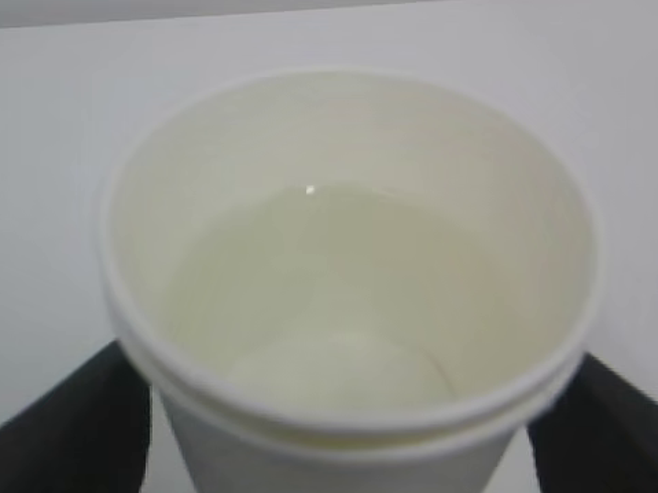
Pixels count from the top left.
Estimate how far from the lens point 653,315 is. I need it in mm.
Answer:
191
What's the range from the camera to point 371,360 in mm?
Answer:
170
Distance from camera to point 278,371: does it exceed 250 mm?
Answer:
No
